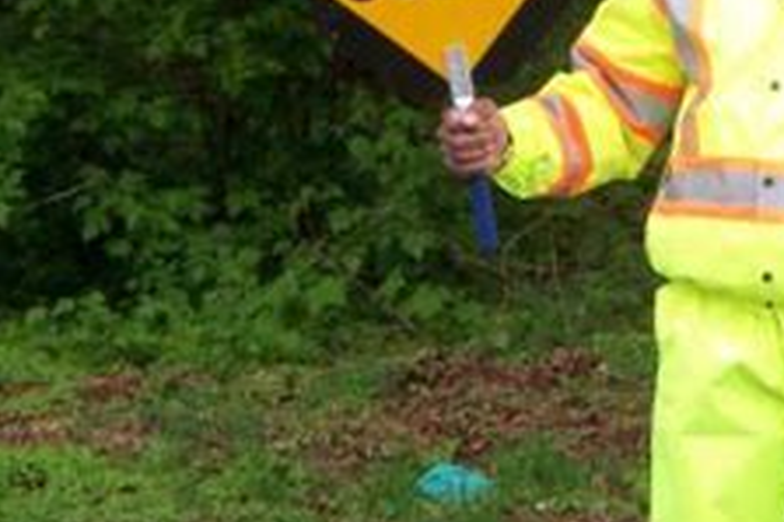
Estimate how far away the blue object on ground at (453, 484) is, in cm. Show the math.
Edges: (416, 483), (492, 483)
True size: about 20.5 cm
Size in the image = 492 - 416 = 76 px
Focal length: about 3300 px
Depth = focal length * true size / size in the image = 3300 * 20.5 / 76 = 890.1 cm
